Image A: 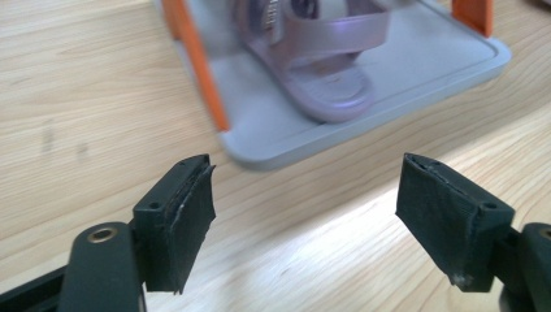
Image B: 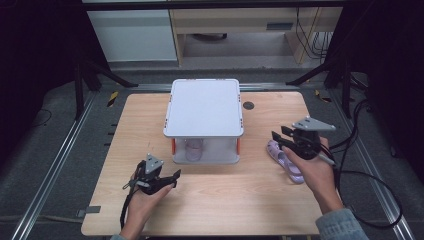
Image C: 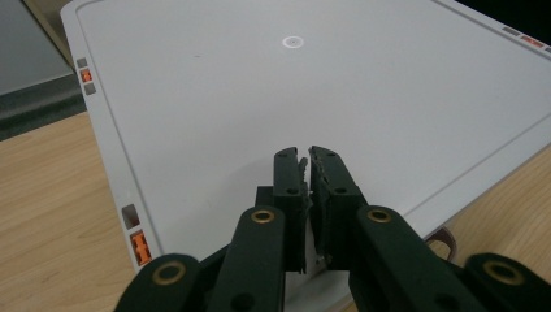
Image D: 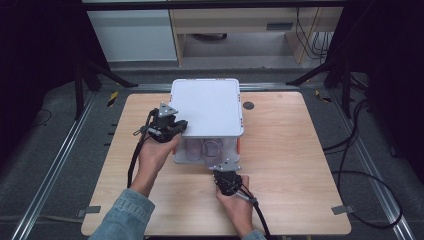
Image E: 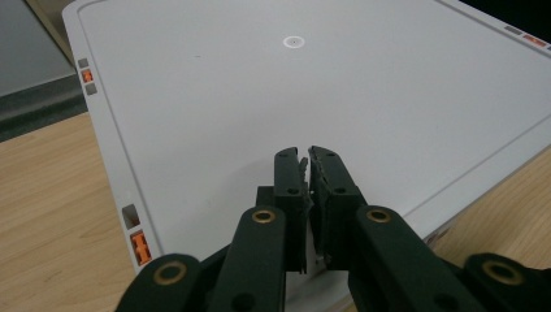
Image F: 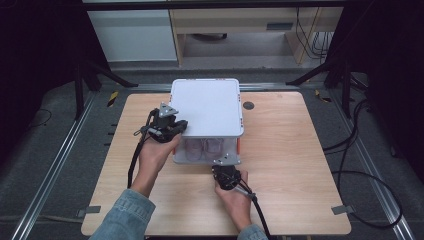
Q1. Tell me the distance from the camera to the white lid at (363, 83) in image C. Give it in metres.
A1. 0.150

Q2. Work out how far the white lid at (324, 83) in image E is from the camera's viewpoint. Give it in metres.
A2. 0.150

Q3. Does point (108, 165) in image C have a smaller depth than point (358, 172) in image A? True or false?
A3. true

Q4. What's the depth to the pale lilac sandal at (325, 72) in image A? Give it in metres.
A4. 0.182

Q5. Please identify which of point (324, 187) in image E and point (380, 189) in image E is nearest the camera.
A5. point (324, 187) in image E

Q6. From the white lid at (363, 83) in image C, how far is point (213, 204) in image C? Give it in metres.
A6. 0.100

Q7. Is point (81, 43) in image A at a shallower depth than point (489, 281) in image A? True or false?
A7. false

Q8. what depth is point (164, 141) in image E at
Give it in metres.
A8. 0.128

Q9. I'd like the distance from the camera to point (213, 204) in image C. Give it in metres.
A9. 0.108

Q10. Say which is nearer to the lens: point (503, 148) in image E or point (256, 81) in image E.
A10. point (503, 148) in image E

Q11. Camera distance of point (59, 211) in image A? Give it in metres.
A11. 0.153

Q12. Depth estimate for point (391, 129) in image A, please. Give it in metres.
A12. 0.190

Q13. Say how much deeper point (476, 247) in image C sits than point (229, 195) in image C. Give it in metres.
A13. 0.155

